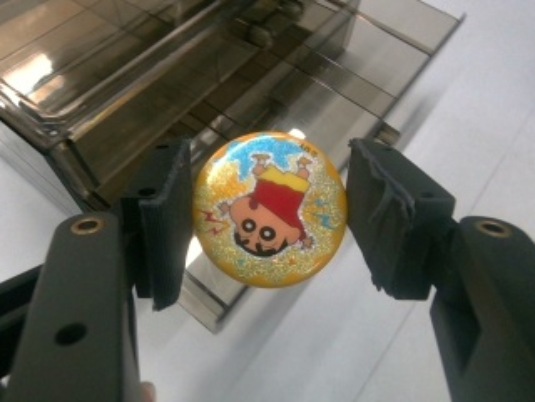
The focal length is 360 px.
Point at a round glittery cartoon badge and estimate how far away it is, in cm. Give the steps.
Pixel: (268, 188)
Edges: (270, 133), (270, 287)
Size in pixels = 287 - 133 = 154 px
Actual size ≈ 4.0 cm
Distance = focal length × actual size / size in pixels = 360 × 4.0 / 154 = 9.4 cm
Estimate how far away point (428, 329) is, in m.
0.183
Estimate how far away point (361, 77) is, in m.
0.276
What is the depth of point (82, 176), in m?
0.124
